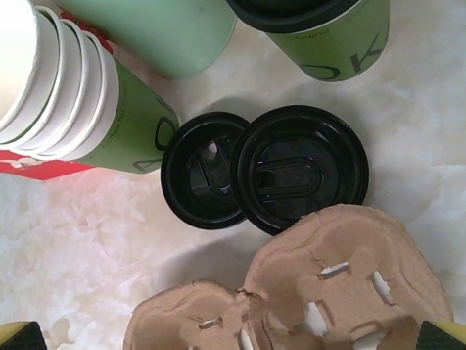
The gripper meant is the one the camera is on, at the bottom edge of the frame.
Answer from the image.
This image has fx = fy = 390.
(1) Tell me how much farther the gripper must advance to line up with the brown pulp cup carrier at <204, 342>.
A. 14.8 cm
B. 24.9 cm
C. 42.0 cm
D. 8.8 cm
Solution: A
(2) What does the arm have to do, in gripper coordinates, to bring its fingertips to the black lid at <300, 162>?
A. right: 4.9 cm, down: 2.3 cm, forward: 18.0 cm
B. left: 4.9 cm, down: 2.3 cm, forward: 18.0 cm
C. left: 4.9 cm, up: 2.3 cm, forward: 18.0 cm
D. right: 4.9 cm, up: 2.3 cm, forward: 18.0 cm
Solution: A
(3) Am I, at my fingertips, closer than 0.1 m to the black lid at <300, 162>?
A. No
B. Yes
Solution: A
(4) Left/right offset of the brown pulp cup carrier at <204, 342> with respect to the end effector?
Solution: Left: 1.9 cm
